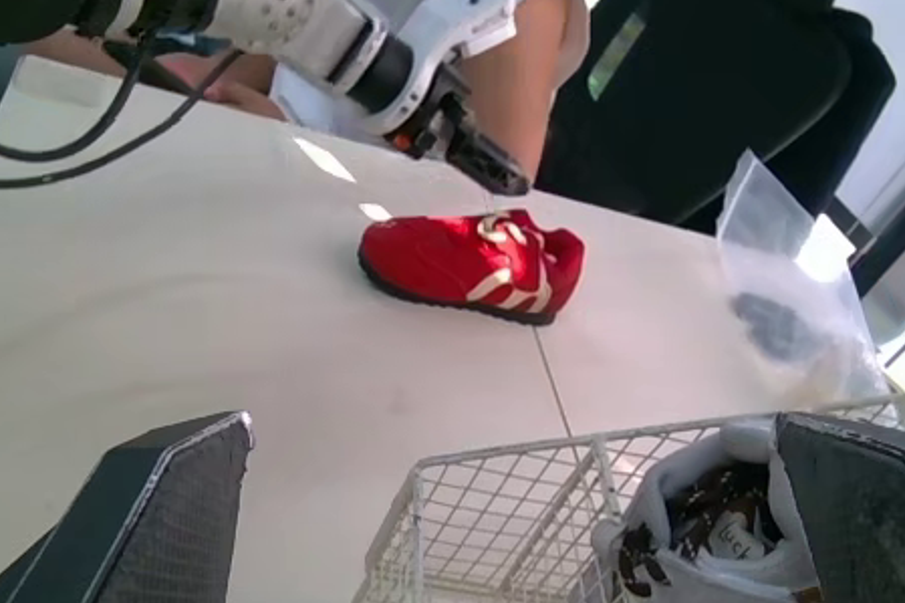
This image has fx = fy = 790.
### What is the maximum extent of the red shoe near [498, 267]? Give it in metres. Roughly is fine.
0.16 metres

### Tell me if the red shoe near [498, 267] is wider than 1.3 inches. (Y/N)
Y

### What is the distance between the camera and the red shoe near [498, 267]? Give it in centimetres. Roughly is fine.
56 centimetres

